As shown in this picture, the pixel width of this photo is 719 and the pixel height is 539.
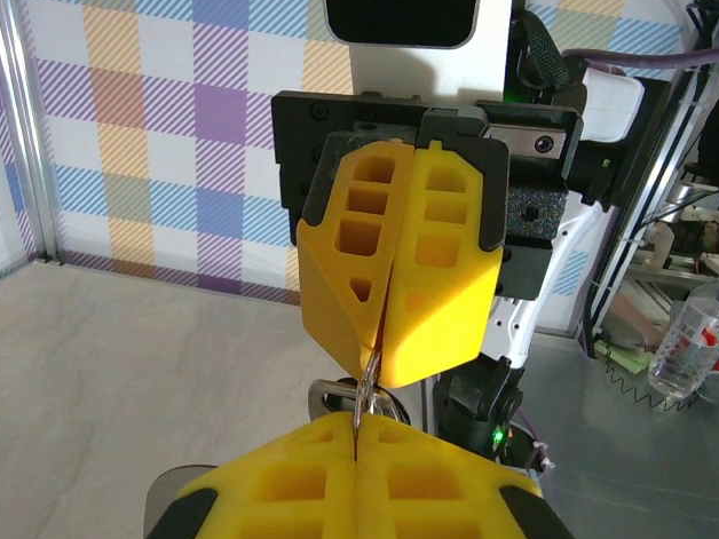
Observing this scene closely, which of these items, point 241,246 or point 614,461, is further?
point 241,246

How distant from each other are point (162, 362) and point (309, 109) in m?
0.578

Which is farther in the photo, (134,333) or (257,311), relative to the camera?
(257,311)

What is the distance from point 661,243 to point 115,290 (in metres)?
1.258

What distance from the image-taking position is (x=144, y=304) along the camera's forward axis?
74.2 cm

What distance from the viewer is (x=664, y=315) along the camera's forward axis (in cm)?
98.1

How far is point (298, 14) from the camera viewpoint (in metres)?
0.665

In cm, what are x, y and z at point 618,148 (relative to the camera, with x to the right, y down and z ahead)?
(24.9, -11.7, 43.3)

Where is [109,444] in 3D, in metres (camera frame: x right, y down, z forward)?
(-0.282, 0.198, 0.498)

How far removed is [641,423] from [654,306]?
1.518 feet

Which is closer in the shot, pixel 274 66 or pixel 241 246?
pixel 274 66

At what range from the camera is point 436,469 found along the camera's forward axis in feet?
0.236

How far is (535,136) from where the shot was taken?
14.8 centimetres

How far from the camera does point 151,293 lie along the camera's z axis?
772mm

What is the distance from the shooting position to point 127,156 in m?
0.788

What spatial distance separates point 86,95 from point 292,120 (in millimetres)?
780

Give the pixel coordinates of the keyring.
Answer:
[325,390]

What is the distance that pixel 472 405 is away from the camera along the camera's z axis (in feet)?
1.625
